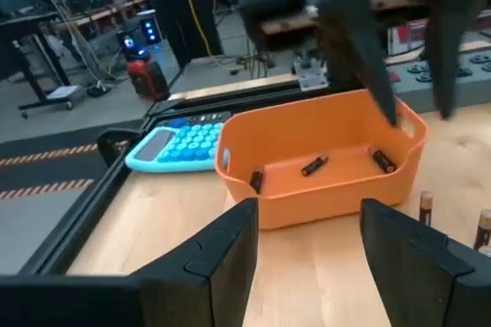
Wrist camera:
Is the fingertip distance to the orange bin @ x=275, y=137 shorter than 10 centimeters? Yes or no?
no
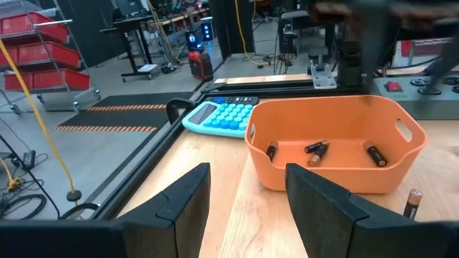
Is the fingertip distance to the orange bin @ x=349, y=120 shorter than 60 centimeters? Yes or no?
yes
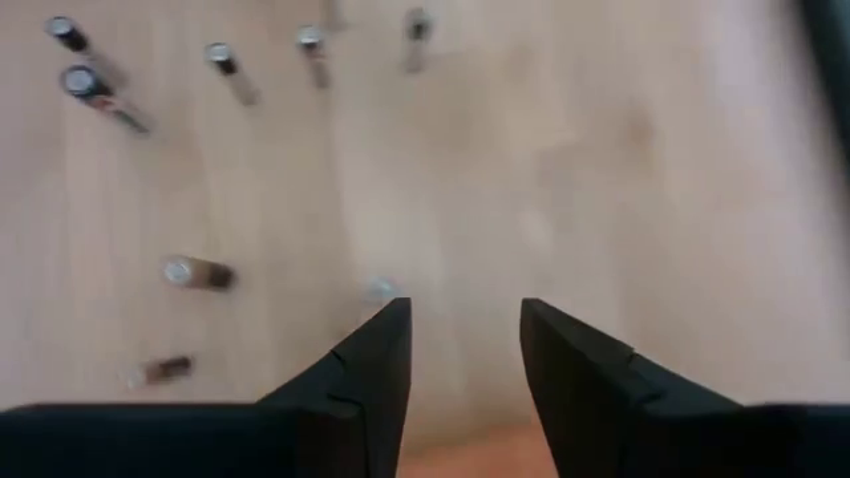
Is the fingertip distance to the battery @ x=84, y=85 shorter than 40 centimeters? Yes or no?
yes
